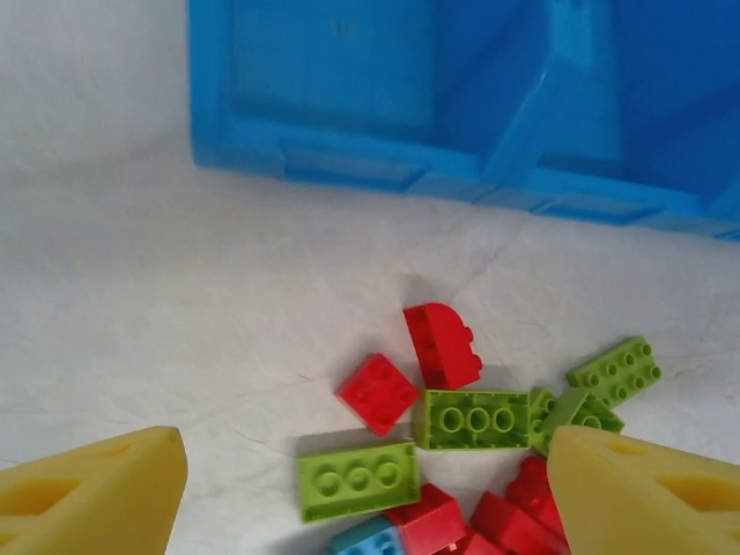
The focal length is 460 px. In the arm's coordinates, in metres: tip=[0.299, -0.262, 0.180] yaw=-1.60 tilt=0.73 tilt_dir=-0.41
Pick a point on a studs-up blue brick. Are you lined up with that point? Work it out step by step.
Studs-up blue brick: at (376, 537)
Going straight down, the gripper lands at: (271, 408)
Error right in the picture: about 0.052 m
Error up in the picture: about -0.064 m
Picture right, in the arm's axes = (cos(yaw), sin(yaw)) = (cos(-1.60), sin(-1.60)) = (-0.029, -1.000)
Picture up, in the arm's axes = (-sin(yaw), cos(yaw)) = (1.000, -0.029)
Move = error right * picture right + error up * picture up = 0.052 * (-0.029, -1.000) + (-0.064) * (1.000, -0.029) = (-0.066, -0.050) m
Goal = tip + move = (0.299, -0.262) + (-0.066, -0.050) = (0.233, -0.312) m
Distance to move = sqrt((-0.066)^2 + (-0.050)^2) = 0.083 m
Lined up (within 0.02 m)? 0.083 >= 0.02, so no
